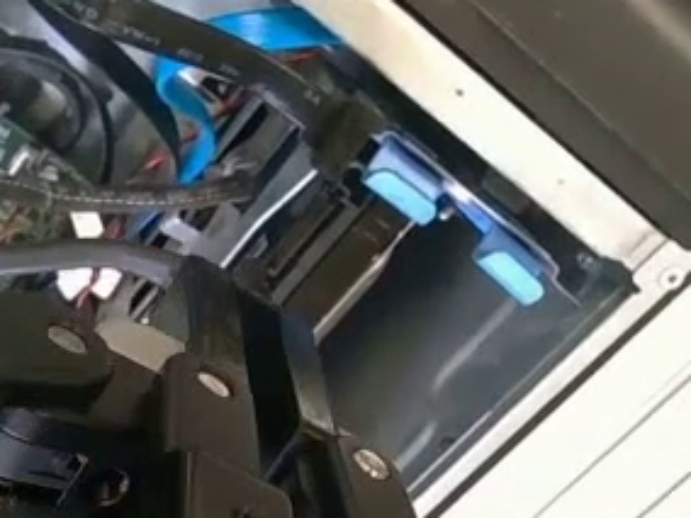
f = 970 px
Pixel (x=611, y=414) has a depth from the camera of 17 inches.
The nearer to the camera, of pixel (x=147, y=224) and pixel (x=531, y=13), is pixel (x=531, y=13).
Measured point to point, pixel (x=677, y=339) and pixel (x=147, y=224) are 10 inches apart.
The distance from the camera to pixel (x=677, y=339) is 16 inches.
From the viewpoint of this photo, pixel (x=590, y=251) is 8 inches away.
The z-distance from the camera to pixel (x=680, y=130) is 8 inches.
